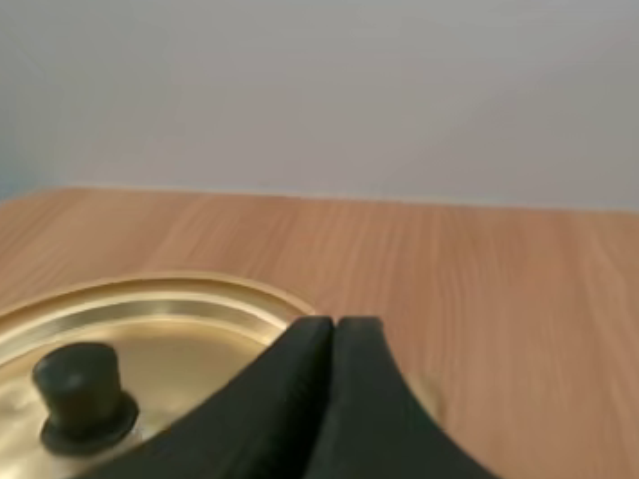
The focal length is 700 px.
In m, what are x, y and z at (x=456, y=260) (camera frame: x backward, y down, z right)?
(-0.437, 0.013, 0.086)

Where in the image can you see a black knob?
[83, 393]

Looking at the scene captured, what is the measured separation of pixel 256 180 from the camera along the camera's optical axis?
0.528 meters

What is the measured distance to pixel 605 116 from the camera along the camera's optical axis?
44.4 centimetres

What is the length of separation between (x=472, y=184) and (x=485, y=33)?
111 mm

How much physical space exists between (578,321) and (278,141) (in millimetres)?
245

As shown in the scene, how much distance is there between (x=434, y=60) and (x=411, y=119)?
0.151ft

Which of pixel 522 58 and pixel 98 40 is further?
pixel 98 40

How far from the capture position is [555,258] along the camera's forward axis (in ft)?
1.419

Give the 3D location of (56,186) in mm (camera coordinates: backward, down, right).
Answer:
(-559, -42, -197)

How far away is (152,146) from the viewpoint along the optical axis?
0.531 meters

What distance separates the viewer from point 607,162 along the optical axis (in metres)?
0.461

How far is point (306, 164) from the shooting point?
1.679 feet

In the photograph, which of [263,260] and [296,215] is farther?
[296,215]

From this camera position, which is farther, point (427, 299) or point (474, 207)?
point (474, 207)

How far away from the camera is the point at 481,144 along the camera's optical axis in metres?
0.475

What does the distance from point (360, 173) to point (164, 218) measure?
14.0 centimetres

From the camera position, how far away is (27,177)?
1.868 feet
